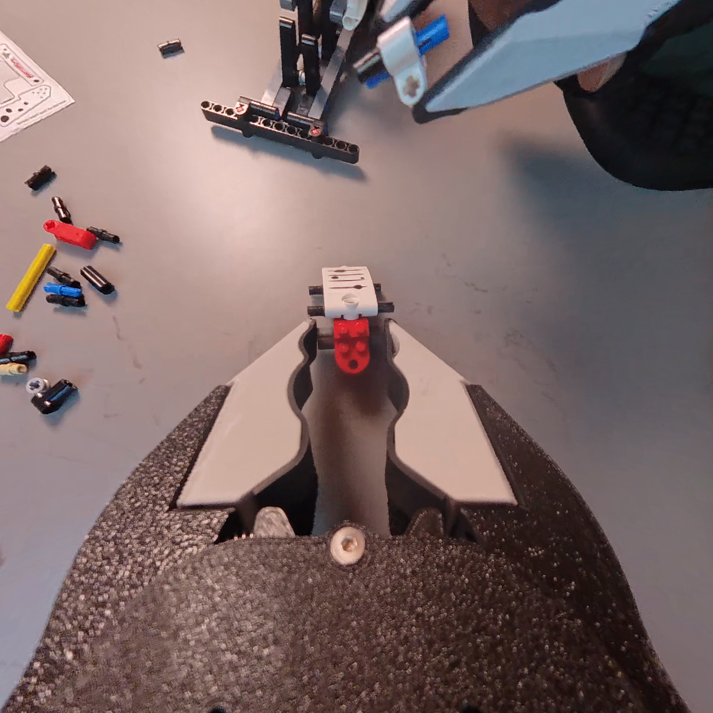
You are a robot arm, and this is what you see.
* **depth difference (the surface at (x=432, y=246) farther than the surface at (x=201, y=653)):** 14 cm.
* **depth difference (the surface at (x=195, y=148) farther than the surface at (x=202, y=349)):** 4 cm.
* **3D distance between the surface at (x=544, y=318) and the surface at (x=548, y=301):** 1 cm.
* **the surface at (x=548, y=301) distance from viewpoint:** 18 cm.
